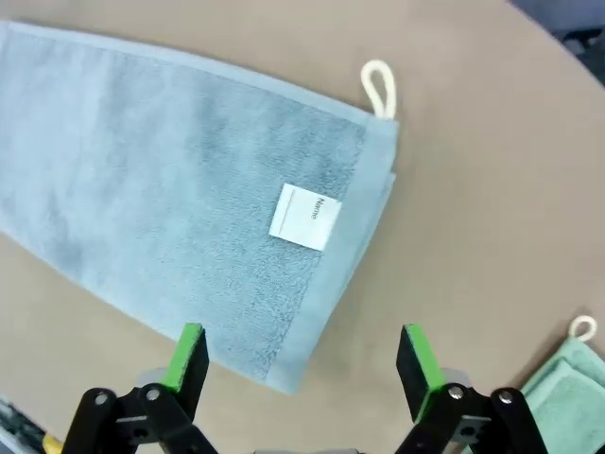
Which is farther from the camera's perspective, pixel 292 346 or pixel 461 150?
pixel 292 346

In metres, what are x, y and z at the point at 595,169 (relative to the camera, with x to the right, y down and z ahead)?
(0.206, -0.045, 0.176)

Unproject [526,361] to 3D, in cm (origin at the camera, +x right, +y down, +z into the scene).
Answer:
(17.6, 10.1, 21.8)

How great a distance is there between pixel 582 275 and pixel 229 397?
11.42 inches

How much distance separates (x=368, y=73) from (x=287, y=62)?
46 mm

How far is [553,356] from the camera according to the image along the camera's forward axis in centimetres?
20.8

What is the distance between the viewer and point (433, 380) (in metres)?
0.095

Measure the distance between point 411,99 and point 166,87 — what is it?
0.479ft

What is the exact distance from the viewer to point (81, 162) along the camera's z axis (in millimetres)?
201

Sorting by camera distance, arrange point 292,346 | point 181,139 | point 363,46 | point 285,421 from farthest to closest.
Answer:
point 285,421
point 292,346
point 181,139
point 363,46

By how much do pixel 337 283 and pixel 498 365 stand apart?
147mm

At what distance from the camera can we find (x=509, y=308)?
0.678 feet

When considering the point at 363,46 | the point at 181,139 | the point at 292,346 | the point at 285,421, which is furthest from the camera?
the point at 285,421

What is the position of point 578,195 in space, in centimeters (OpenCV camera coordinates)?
(19.0, -2.7, 18.2)

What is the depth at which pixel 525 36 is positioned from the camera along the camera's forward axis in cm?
15.9

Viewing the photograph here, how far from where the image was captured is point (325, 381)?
23.1 cm

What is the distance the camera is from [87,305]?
0.233 metres

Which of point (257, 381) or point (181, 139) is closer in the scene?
point (181, 139)

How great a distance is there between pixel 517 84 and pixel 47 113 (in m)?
0.325

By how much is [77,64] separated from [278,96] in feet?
0.499

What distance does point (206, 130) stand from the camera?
7.51 inches

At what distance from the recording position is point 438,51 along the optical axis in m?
0.169

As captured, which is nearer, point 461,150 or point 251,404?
point 461,150
